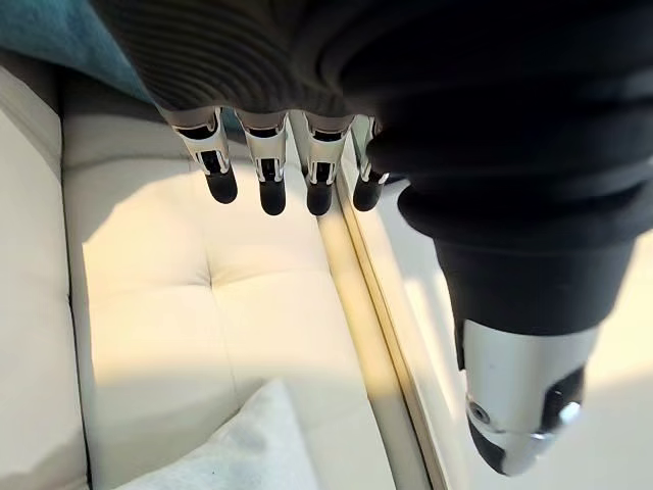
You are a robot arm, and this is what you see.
Q: distance between the point at (41, 459) and the point at (19, 139)? I need it in centimeters.
32.4 cm
depth from camera for the point at (241, 91)
I need it in centimeters.
7.9 cm
I'd like to know which is nearer the camera: the point at (253, 91) or the point at (87, 297).
the point at (253, 91)
Which object lies further away from the lens, the point at (281, 382) or the point at (290, 92)?
the point at (281, 382)
Along the viewing direction, how far away is the point at (41, 459)? I need it in centimeters.
26.2 cm
What distance is there between the point at (87, 297) and the point at (241, 91)? I need it in centimeters.
38.9 cm
